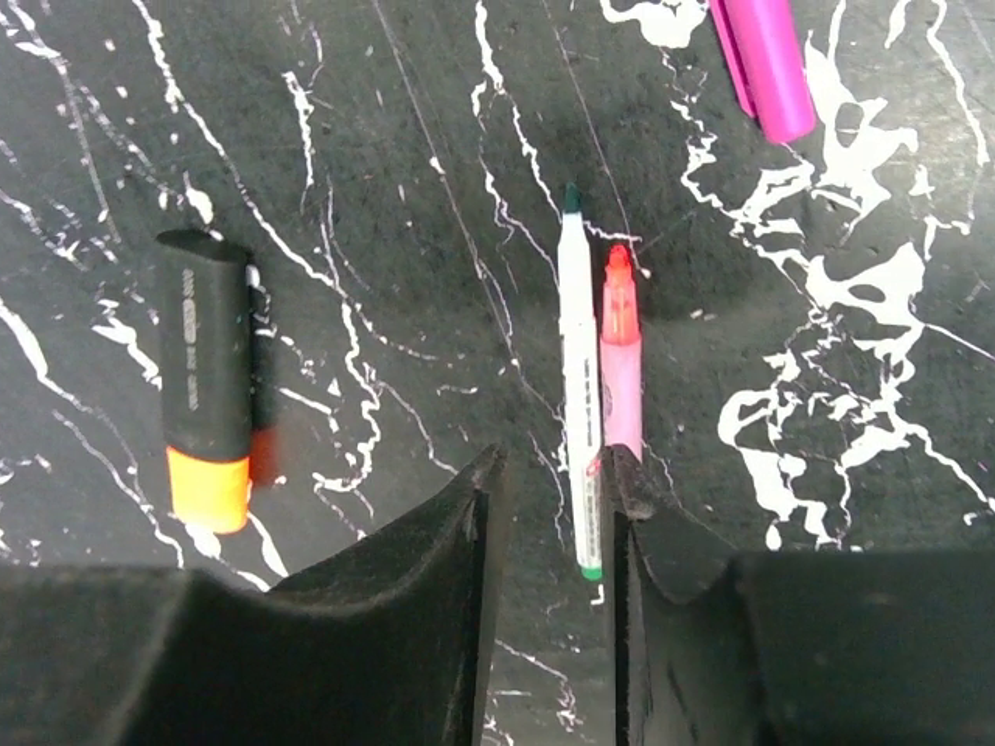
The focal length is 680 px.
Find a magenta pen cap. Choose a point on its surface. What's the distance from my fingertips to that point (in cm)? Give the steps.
Where the fingertips would meet: at (551, 459), depth ≈ 14.9 cm
Magenta pen cap: at (771, 61), depth ≈ 13.4 cm
Ahead = object depth − fingertip depth = 13.4 − 14.9 = -1.5 cm
Right of the fingertips ≈ 4.5 cm
Down from the fingertips ≈ -8.2 cm
Distance = √(ahead² + right² + down²) = √((-1.5)² + 4.5² + (-8.2)²) = 9.5 cm
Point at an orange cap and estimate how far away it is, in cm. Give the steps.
Location: (209, 482)
Edges: (172, 487), (247, 495)
Size in pixels = √((247 − 172)² + (495 − 487)²) = 75 px
Actual size ≈ 2.4 cm
Depth = focal length × actual size ÷ size in pixels = 680 × 2.4 ÷ 75 = 21.8 cm
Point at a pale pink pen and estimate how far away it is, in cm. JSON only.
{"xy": [621, 334], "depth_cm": 17.6}
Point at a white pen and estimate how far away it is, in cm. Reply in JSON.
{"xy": [579, 333], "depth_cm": 17.9}
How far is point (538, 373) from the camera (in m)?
0.198
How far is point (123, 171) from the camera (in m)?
0.179
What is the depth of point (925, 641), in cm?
3.1
